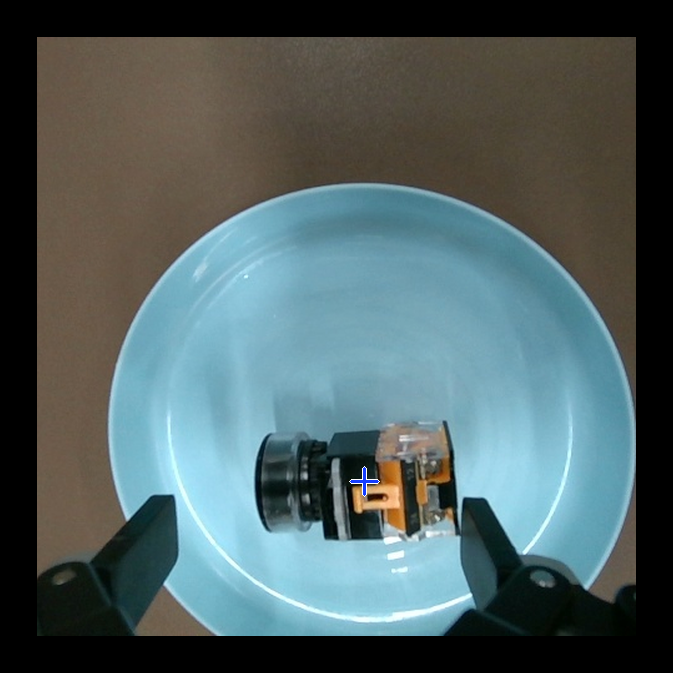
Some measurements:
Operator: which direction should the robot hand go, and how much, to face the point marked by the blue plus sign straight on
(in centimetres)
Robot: 1.5 to the right, then 1.8 up
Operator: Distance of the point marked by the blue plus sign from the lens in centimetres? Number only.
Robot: 15.4
